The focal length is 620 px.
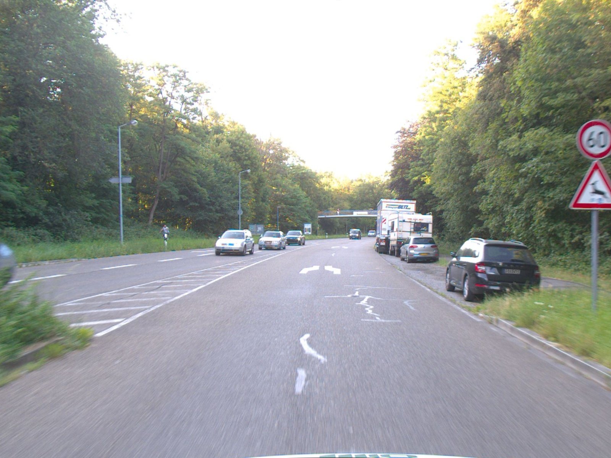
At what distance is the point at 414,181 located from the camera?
61.6 meters

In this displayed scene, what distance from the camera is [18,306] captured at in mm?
7549

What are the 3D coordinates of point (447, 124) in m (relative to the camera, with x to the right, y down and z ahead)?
(10.72, -7.54, 45.97)

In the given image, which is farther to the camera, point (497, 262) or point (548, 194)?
point (548, 194)

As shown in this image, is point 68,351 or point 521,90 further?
point 521,90

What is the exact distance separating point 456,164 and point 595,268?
19.1m

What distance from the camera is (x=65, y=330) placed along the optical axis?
27.0 feet

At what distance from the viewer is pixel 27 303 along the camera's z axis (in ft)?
25.4

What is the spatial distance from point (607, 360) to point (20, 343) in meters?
6.56

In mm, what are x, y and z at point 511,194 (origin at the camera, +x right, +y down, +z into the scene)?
(10430, -1669, 30798)

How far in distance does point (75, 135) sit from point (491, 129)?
27283mm

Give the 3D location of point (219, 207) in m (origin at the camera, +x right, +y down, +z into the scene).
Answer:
(-9.50, -2.22, 68.60)

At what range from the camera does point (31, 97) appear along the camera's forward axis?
4054 centimetres

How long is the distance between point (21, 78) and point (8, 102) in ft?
21.2

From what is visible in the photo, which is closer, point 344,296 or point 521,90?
point 344,296

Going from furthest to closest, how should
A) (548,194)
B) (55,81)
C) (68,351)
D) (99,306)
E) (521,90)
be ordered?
(55,81) → (548,194) → (521,90) → (99,306) → (68,351)

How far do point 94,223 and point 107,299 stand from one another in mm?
39639

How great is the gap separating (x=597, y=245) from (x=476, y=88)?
11022 mm

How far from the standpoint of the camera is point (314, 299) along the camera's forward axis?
14032 millimetres

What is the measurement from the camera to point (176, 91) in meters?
61.6

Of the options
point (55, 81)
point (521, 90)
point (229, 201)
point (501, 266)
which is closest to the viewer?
point (501, 266)

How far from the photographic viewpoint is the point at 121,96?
42134 mm

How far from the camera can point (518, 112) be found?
2535cm
